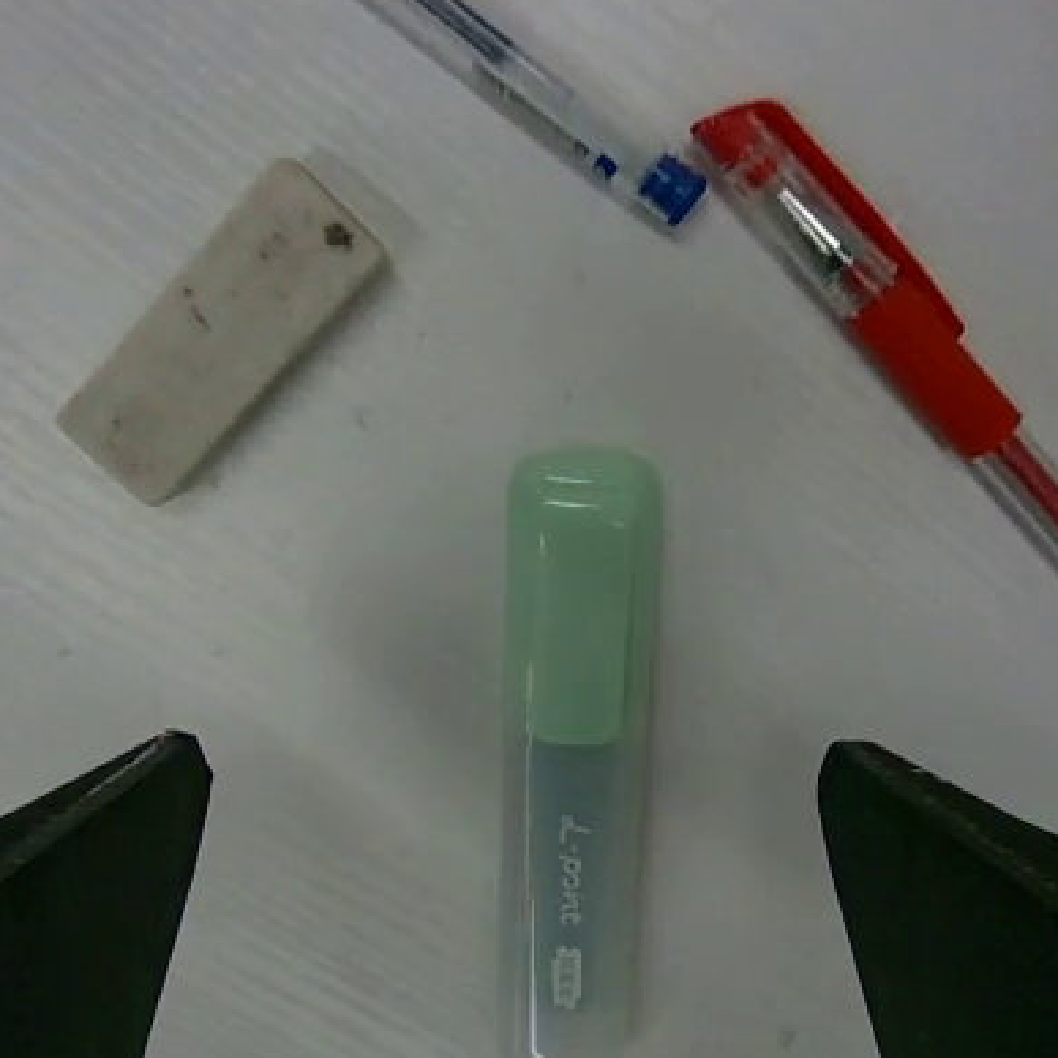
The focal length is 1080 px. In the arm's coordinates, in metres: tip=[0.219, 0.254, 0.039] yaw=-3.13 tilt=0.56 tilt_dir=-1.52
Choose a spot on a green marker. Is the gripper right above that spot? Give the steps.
Green marker: at (584, 505)
Going straight down, the gripper lands at: (515, 670)
Offset right in the picture ≈ 0.011 m
Offset up in the picture ≈ 0.029 m
Picture right, in the arm's axes = (cos(yaw), sin(yaw)) = (cos(-3.13), sin(-3.13)) = (-1.000, -0.012)
Picture up, in the arm's axes = (-sin(yaw), cos(yaw)) = (0.012, -1.000)
Move = offset right × picture right + offset up × picture up = 0.011 × (-1.000, -0.012) + 0.029 × (0.012, -1.000) = (-0.011, -0.029) m
Goal = tip + move = (0.219, 0.254) + (-0.011, -0.029) = (0.208, 0.225) m
Distance to move = √((-0.011)² + (-0.029)²) = 0.031 m
Lined up (within 0.02 m)? 0.031 ≥ 0.02, so no
